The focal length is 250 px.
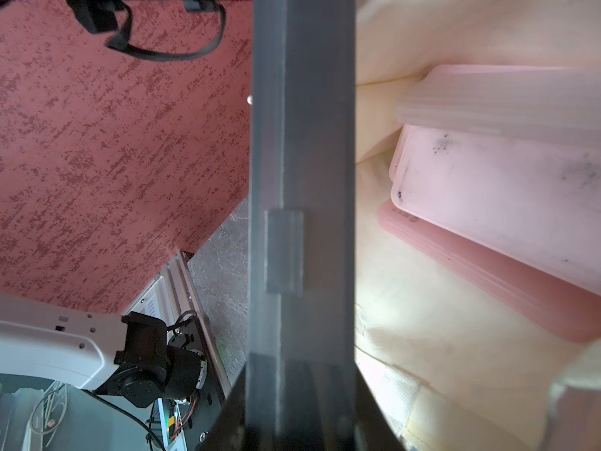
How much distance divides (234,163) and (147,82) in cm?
23.0

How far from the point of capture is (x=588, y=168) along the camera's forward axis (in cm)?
18.2

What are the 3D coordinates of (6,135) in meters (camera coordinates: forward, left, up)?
(0.389, 0.474, 0.135)

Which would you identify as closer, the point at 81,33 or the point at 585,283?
the point at 585,283

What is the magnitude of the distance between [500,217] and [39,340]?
432mm

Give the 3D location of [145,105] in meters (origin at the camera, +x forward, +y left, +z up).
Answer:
(0.474, 0.300, 0.216)

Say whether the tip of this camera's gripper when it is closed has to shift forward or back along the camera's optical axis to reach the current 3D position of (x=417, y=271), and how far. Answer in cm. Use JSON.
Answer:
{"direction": "forward", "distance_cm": 19.1}

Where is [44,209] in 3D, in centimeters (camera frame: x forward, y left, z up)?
(45.5, 47.6, 2.8)

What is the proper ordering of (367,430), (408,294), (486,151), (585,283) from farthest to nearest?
(408,294) → (486,151) → (585,283) → (367,430)

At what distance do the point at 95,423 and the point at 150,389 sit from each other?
0.298 metres

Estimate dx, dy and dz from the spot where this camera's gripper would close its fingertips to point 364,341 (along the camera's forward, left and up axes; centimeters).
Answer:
(17.5, -7.0, -6.5)

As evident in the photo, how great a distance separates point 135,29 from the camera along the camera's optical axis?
1.381ft

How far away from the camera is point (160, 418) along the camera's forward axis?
0.407 m

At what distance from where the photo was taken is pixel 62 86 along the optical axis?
1.315ft

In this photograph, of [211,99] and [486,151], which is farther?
[211,99]

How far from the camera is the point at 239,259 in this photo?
0.503 meters

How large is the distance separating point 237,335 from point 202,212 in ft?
1.084

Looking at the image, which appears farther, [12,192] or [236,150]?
[236,150]

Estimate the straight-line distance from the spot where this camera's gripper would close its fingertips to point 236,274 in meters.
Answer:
0.408

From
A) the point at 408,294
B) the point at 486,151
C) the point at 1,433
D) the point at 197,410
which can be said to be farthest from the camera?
the point at 1,433

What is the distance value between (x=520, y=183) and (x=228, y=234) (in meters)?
0.492

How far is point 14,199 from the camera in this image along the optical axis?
0.426 meters

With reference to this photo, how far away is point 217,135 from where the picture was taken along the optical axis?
57.1cm

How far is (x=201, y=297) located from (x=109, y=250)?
24.3 cm

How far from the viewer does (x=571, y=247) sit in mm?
187

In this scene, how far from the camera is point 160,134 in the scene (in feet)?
1.666

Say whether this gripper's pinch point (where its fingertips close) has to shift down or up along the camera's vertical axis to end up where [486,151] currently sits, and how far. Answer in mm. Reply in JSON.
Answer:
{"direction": "up", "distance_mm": 110}
